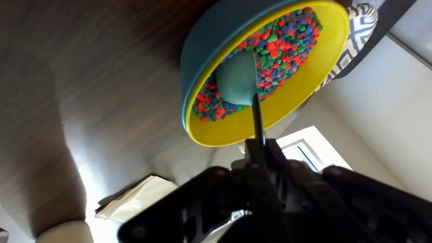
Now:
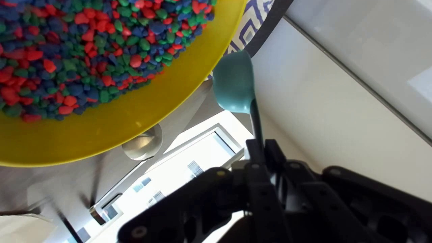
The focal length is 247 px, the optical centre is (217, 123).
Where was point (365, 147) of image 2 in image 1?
out of view
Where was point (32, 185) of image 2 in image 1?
[171, 164]
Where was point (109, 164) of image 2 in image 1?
[215, 159]
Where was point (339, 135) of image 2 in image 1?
out of view
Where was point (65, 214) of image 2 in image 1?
hidden
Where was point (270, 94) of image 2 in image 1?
[363, 114]
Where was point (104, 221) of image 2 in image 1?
hidden
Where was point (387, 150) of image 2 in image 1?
out of view
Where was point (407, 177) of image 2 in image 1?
out of view
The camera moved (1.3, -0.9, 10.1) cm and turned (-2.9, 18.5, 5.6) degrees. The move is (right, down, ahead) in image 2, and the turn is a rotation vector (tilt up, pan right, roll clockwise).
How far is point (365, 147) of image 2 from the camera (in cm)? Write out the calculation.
Same point in image 1: out of view, so can't triangulate
Estimated depth ≈ 140.7 cm
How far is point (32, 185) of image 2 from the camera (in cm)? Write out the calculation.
Same point in image 1: (171, 164)
Lens distortion: small
Corrected for the turn = (171, 164) rotated by (2.9, -18.5, -5.6) degrees = (85, 164)
Disparity in x = 85 − 32 = 53 px
Pixels from centre = 85 − 217 = -132 px
Depth = (focal length × move right − pixels from centre × move ahead) / disparity = (247 × 1.3 − (-132) × 10.1) / 53 = (321.1 − (-1333.2)) / 53 = 1654.3 / 53 = 31.2 cm
